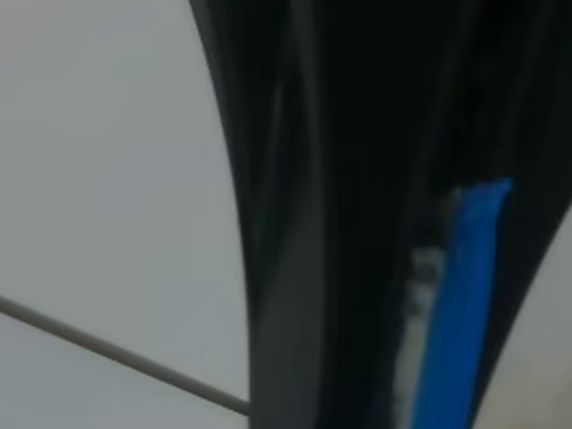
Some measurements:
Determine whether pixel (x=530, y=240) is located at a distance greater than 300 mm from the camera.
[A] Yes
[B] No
B
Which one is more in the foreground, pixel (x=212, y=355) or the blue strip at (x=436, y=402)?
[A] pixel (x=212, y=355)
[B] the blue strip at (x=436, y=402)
B
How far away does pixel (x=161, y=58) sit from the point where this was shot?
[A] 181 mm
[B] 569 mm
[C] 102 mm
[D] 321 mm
B
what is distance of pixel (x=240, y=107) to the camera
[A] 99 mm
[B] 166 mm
B
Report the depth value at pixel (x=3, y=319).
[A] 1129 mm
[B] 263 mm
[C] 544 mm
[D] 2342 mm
C
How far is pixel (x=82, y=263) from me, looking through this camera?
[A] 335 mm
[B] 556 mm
B
